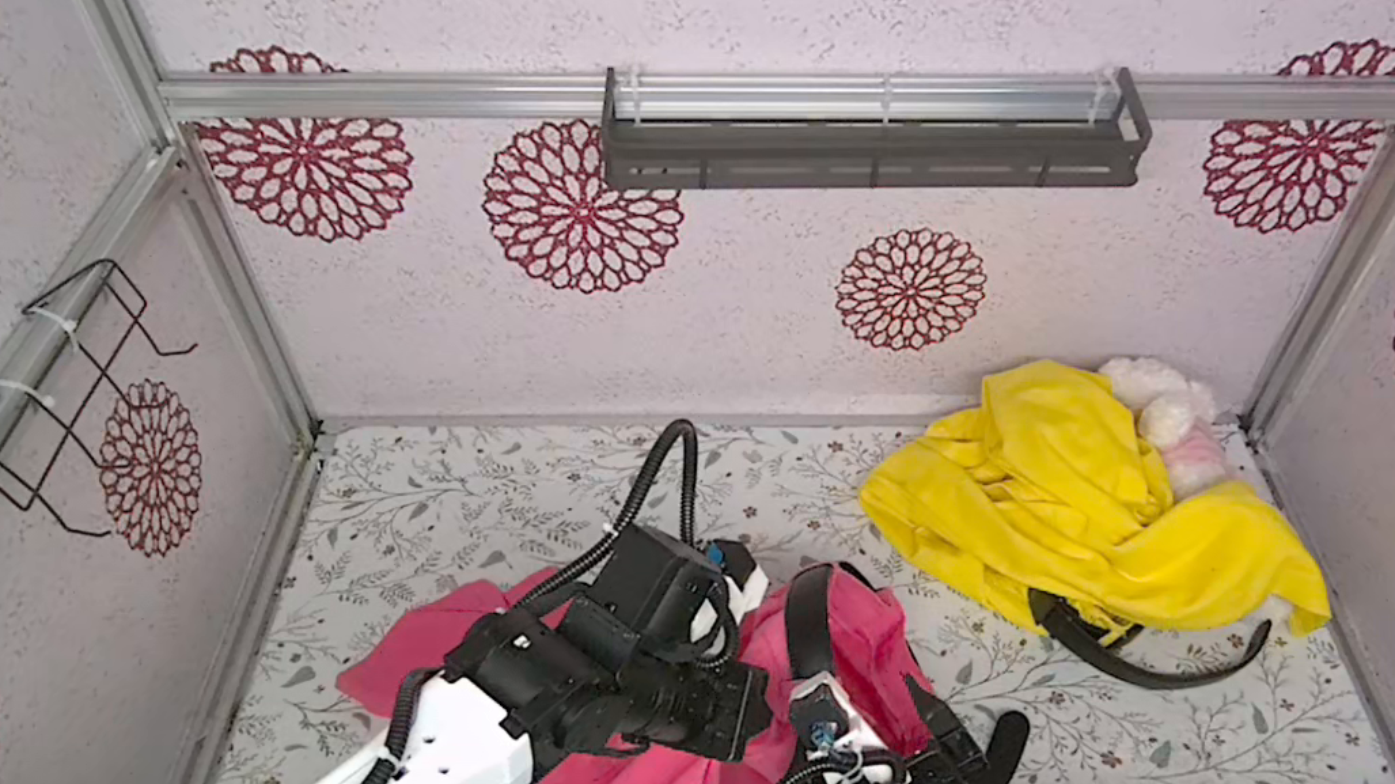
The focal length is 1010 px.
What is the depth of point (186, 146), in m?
0.96
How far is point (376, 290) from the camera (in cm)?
112.3
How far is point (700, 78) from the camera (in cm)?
93.2
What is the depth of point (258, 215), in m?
1.05
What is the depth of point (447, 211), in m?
1.05
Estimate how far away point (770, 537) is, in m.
1.12
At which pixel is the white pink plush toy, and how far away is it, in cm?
(1172, 412), 102.6 cm
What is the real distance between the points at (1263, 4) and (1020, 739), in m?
0.70
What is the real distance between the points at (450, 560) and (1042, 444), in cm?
63.9
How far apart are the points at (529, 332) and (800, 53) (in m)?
0.44
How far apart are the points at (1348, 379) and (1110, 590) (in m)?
0.41
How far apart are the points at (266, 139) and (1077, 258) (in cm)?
84.5
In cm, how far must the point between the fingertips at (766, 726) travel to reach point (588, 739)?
23.2
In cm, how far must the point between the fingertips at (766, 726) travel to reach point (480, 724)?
30.0
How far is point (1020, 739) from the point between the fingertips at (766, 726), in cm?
30.8
